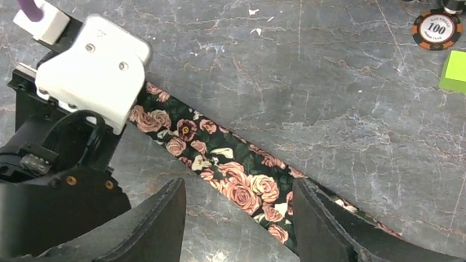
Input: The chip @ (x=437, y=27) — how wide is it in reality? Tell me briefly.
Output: roughly 3.9 cm
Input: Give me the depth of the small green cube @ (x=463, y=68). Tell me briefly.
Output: 27.8 cm, roughly.
